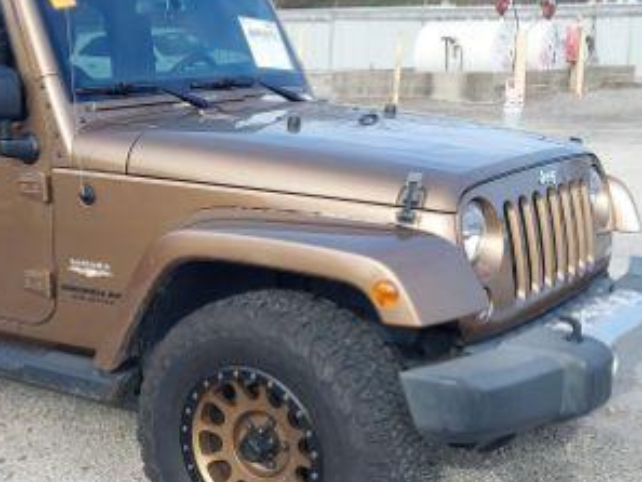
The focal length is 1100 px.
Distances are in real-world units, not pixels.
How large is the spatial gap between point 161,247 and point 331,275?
2.01 feet

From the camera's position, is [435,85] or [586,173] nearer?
[586,173]

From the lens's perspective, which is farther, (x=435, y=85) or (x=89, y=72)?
(x=435, y=85)

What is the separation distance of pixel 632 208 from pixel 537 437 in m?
1.04

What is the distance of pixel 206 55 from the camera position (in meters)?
4.34

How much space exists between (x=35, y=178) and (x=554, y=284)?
1.79 metres

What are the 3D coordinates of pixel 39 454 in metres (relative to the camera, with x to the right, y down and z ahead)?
(-1.16, 0.89, 4.42)

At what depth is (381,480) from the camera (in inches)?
123

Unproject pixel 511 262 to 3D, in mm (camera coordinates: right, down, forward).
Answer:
(576, 70, 3478)

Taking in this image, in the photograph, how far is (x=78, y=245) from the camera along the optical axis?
12.2 feet

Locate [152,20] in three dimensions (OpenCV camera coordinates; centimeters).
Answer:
(-64, -83, 419)

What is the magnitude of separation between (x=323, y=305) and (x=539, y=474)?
59.6 inches

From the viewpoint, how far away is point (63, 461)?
4.36 metres

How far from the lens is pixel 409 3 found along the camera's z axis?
4008cm

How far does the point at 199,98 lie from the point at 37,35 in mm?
643

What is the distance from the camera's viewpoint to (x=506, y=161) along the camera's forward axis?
3620mm

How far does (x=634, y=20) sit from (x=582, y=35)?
323 cm

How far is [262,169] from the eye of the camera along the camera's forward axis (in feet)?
11.1

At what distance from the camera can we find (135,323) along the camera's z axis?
3.54 metres

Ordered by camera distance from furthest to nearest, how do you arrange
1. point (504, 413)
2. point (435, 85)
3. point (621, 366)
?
point (435, 85)
point (621, 366)
point (504, 413)

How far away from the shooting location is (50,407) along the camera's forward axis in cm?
493

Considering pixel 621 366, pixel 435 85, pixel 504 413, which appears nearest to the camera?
pixel 504 413

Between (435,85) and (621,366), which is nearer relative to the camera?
(621,366)
